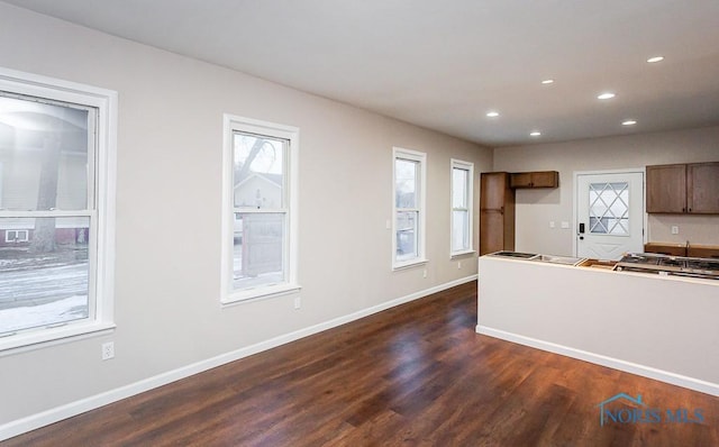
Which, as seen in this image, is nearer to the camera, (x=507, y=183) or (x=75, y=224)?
(x=75, y=224)

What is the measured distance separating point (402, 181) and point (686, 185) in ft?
13.3

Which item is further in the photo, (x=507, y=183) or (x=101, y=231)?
(x=507, y=183)

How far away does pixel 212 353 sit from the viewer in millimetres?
3277

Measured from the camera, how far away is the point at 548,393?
285 cm

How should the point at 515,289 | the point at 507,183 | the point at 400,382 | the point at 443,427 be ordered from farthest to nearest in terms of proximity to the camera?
the point at 507,183
the point at 515,289
the point at 400,382
the point at 443,427

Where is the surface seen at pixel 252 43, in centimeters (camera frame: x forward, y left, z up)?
(283, 80, 135)

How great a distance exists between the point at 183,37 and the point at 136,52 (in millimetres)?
400

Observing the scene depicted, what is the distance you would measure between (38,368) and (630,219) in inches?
296

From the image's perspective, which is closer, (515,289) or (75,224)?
(75,224)

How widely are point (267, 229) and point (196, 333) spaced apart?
3.81 feet

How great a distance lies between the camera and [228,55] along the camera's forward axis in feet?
10.0

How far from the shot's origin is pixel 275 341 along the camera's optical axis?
148 inches

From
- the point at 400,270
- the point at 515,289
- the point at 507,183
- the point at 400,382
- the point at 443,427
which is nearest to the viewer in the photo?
the point at 443,427

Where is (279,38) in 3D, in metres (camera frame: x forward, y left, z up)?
(2.76, 0.59, 1.35)

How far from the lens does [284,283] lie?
392cm

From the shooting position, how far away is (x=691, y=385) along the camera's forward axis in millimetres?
2926

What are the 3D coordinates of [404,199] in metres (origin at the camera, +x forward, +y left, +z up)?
(5.59, -0.67, 0.36)

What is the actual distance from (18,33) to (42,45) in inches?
4.6

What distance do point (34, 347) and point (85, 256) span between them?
2.08ft

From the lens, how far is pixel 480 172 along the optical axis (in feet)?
23.7

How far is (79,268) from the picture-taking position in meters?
2.66

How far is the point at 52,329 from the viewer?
8.18 feet
